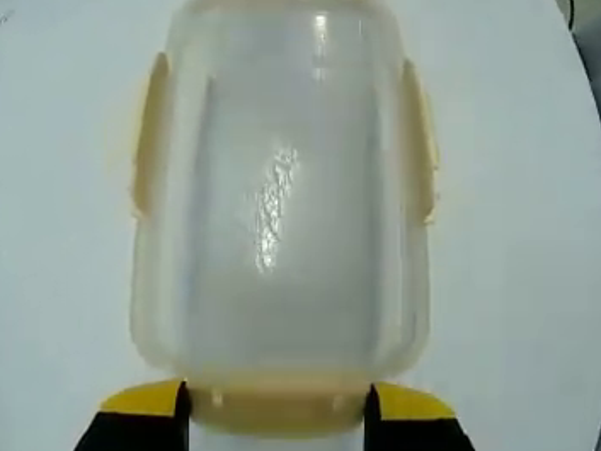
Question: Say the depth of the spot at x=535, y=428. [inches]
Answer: ~7.1 in

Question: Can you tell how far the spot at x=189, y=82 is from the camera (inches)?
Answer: ~7.6 in

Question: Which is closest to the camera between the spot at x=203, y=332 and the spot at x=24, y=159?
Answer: the spot at x=203, y=332

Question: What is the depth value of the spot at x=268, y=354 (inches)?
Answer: ~6.3 in

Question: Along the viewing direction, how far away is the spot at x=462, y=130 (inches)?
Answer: ~8.7 in

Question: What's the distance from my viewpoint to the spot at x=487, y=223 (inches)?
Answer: ~8.2 in

